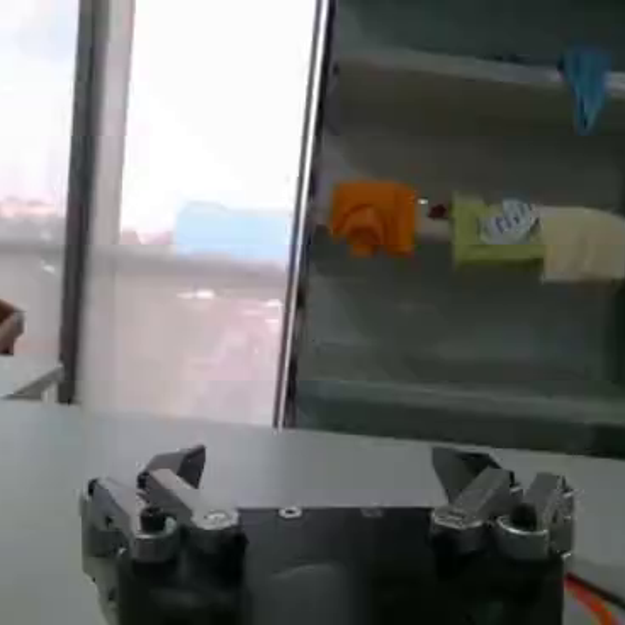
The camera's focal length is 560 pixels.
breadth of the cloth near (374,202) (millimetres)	169
